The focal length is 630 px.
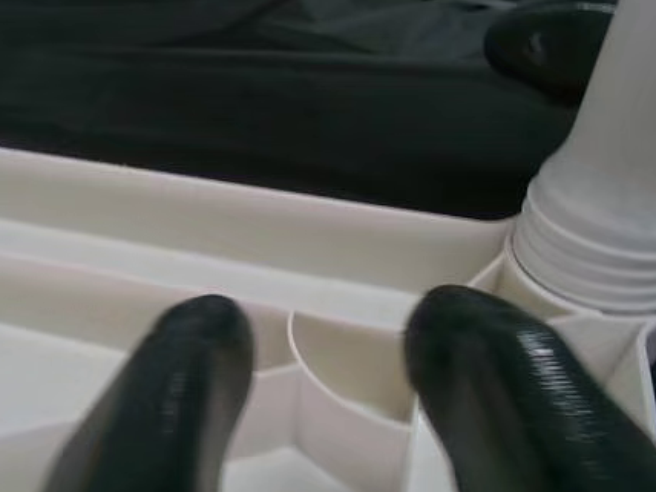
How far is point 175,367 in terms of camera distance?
0.228ft

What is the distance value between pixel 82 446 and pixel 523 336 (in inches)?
2.00

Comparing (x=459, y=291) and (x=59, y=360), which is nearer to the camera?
(x=459, y=291)

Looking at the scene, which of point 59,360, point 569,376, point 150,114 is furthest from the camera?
point 150,114

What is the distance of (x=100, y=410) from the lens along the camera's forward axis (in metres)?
0.065

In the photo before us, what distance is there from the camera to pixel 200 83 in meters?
0.371

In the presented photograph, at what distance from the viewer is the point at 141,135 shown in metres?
0.310

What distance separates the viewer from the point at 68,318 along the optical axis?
0.180m

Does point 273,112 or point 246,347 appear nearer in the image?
point 246,347

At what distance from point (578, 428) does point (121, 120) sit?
301 mm

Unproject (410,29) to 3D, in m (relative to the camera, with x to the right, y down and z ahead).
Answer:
(0.058, -0.155, 0.461)

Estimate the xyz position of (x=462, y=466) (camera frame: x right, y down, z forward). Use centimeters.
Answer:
(1.7, 2.7, 7.6)

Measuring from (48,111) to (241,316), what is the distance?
10.57 inches

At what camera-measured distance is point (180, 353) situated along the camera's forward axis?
0.239 ft

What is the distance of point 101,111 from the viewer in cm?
32.7

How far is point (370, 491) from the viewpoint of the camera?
0.478ft

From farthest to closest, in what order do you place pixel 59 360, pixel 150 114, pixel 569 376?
pixel 150 114 → pixel 59 360 → pixel 569 376

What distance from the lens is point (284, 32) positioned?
45.3 centimetres

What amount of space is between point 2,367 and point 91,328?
0.089 ft

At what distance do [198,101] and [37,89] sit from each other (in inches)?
3.44

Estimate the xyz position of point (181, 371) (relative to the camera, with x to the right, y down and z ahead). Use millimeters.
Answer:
(-17, 14, 69)

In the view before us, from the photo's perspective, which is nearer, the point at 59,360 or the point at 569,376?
the point at 569,376
